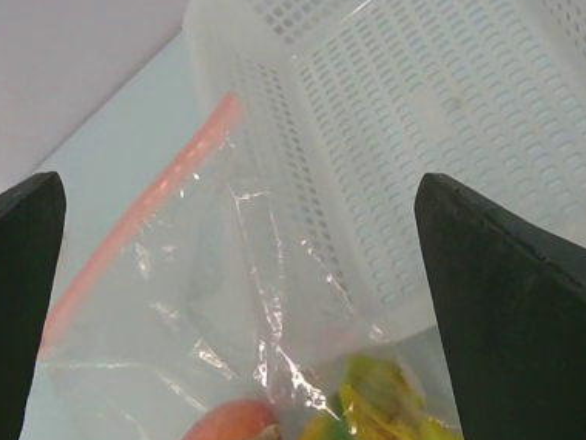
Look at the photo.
Of the spot at (563, 192) and the spot at (375, 22), nearest the camera position is the spot at (563, 192).
Of the spot at (575, 431) and the spot at (437, 68), nearest the camera position is the spot at (575, 431).
Of the spot at (369, 249) and the spot at (557, 311), nearest the camera position is the spot at (557, 311).
